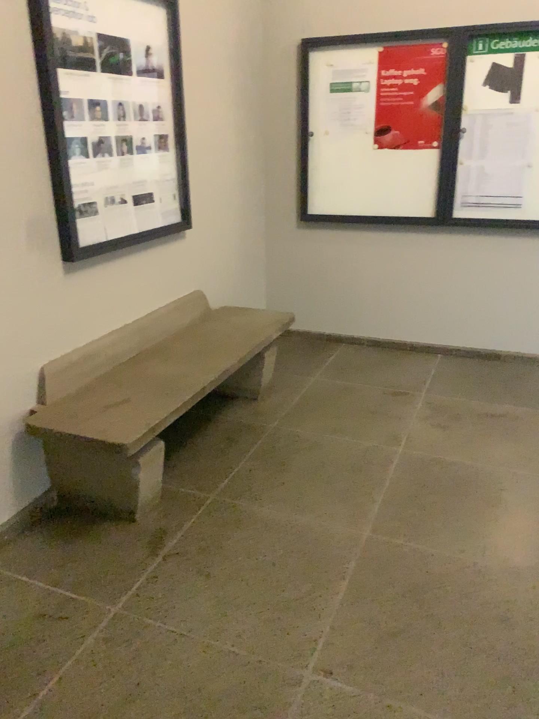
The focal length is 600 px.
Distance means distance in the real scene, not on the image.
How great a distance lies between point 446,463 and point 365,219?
6.18 feet

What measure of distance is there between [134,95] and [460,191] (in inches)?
81.1

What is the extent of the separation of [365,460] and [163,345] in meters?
1.17

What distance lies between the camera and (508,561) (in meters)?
2.16

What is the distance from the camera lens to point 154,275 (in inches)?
124

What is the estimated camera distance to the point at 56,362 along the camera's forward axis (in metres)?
2.50

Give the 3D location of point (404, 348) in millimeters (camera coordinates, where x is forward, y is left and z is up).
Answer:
(4199, -959, 24)

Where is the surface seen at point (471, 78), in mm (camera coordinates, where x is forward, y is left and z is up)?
(3504, -1197, 1606)

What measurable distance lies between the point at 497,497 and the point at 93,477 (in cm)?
169

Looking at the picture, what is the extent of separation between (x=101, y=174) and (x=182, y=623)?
1.86m

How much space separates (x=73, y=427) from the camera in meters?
2.25

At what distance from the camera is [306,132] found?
13.0 ft

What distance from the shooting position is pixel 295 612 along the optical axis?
6.40 feet

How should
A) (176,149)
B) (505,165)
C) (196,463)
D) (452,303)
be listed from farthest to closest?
(452,303)
(505,165)
(176,149)
(196,463)

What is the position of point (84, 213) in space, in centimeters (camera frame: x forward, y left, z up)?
(257, 79, 60)

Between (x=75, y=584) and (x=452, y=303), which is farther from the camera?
(x=452, y=303)

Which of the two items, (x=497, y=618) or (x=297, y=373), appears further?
(x=297, y=373)

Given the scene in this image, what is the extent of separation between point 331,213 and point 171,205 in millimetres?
1341

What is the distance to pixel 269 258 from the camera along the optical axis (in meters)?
4.37

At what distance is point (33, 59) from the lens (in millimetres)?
2180

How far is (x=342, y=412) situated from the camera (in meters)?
3.31

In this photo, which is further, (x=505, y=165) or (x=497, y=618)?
(x=505, y=165)

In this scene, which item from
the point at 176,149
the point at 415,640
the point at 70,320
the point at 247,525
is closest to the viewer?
the point at 415,640
